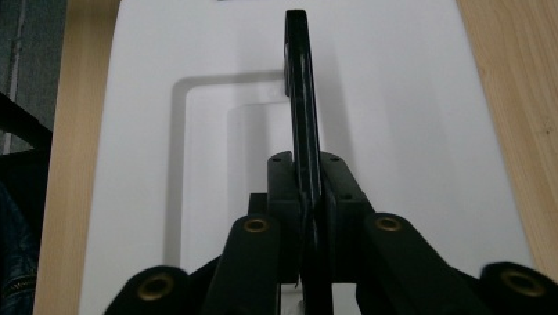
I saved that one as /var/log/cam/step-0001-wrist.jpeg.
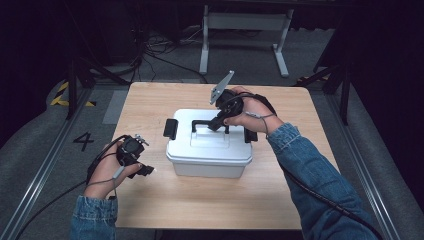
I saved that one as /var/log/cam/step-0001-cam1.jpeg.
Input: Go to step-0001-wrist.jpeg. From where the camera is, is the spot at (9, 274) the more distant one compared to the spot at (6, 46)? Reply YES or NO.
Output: NO
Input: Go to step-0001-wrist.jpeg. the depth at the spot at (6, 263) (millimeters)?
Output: 307 mm
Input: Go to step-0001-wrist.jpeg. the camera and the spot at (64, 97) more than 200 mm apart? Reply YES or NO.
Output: YES
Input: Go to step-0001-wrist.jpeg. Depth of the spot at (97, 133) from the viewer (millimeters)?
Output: 299 mm
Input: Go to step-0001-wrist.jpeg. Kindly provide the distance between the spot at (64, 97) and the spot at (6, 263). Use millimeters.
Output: 180 mm
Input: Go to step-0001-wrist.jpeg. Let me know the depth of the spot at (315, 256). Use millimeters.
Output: 82 mm
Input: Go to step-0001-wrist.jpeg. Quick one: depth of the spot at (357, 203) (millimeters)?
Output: 74 mm
